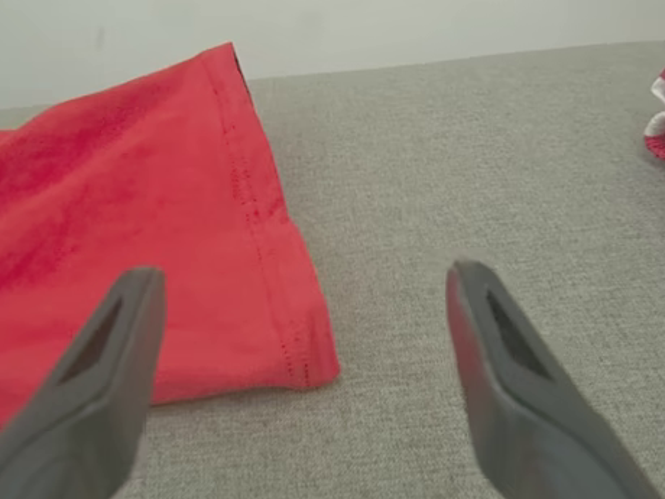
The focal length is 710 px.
Operator: With the surface at (304, 297) as zero, what's the depth of the surface at (482, 104)? Round it.
Robot: It's 7 inches farther away.
Operator: Please compute the straight-line distance between the surface at (304, 297) and the surface at (292, 475). Round it.
Robot: It's about 2 inches.
Operator: Please determine how far apart the surface at (174, 466) and the surface at (482, 104) are. Round it.
Robot: They're about 11 inches apart.
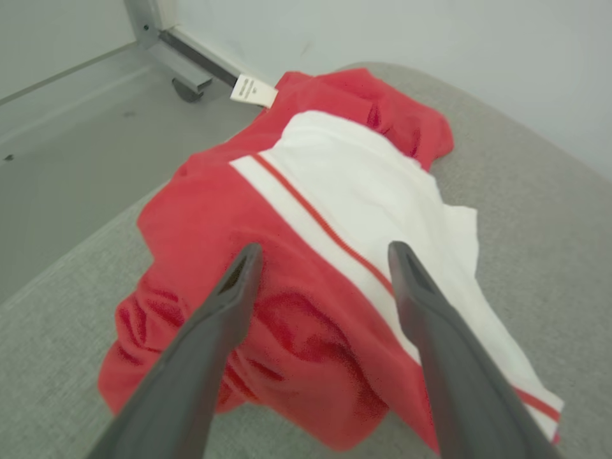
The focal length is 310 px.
Operator: With the surface at (593, 440) as zero, what's the depth of the surface at (595, 20)? Round it.
Robot: It's 6 inches farther away.
Operator: Please compute the straight-line distance between the surface at (0, 408) and the surface at (523, 190). Round it.
Robot: It's about 14 inches.
Operator: Please determine how far apart the surface at (593, 440) and the surface at (60, 372) are. Round it.
Robot: They're about 11 inches apart.
